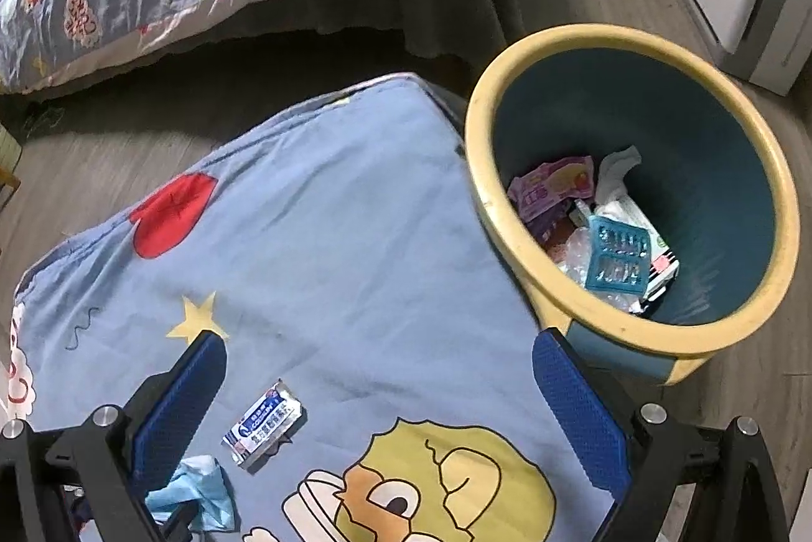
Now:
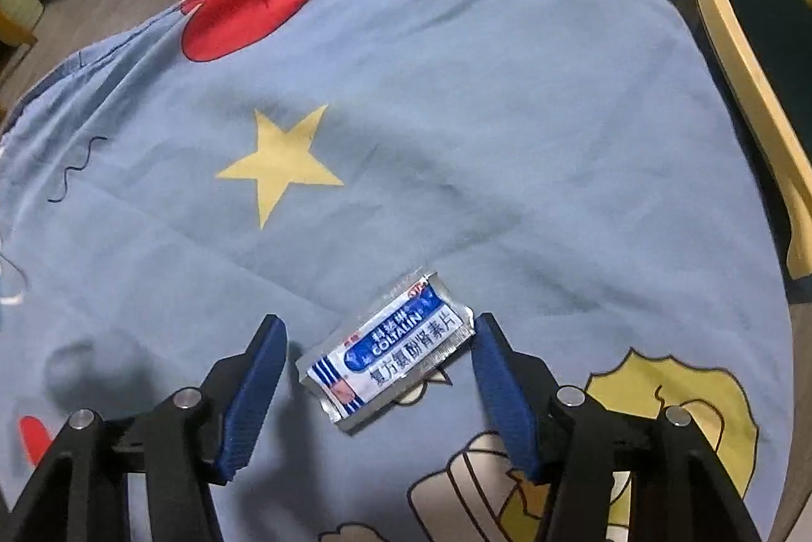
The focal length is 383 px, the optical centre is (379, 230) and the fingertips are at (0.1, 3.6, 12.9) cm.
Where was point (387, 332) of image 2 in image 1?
[258, 415]
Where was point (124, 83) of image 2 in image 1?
[104, 272]
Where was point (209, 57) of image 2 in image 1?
[152, 255]
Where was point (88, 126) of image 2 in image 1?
[85, 299]
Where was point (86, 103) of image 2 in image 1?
[81, 283]
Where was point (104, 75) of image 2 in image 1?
[89, 263]
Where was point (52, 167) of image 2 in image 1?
[65, 326]
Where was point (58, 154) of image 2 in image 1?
[67, 317]
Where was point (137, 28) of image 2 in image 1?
[105, 227]
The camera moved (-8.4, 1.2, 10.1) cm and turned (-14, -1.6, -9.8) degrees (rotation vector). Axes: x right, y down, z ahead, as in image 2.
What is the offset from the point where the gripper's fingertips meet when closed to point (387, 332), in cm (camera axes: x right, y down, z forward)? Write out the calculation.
Same point in image 1: (258, 415)
Lens distortion: too large to triangulate
Estimated depth ≈ 11.6 cm
Right of the camera = (x - centre x) × depth / focal length = (387 - 379) × 11.6 / 383 = 0.2 cm
Down from the camera = (y - centre y) × depth / focal length = (332 - 230) × 11.6 / 383 = 3.1 cm
Offset = (right, down, depth) - fingertips = (0.2, 3.1, 11.6) - (0.1, 3.6, 12.9) = (0.1, -0.5, -1.3) cm
Between the fingers? yes
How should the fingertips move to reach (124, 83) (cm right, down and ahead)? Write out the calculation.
Same point in image 1: (104, 272)
Lens distortion: too large to triangulate
Estimated depth ≈ 17.1 cm
Right of the camera ≈ -14.5 cm
Down from the camera ≈ -8.4 cm
Offset = (right, down, depth) - fingertips = (-14.5, -8.4, 17.1) - (0.1, 3.6, 12.9) = (-14.6, -12.0, 4.2) cm
Between the fingers? no
